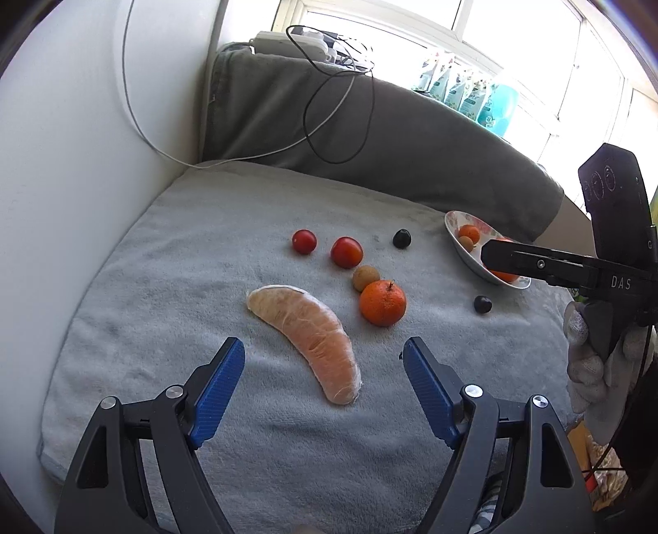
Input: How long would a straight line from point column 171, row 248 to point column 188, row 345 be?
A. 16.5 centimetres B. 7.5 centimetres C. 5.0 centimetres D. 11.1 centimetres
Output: D. 11.1 centimetres
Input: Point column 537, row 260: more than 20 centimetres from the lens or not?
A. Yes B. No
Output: B. No
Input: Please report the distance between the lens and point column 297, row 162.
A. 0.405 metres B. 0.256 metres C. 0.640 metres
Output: A. 0.405 metres
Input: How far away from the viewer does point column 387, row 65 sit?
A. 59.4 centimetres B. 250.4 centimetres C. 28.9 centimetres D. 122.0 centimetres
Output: A. 59.4 centimetres
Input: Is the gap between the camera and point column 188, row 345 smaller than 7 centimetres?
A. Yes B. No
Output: B. No
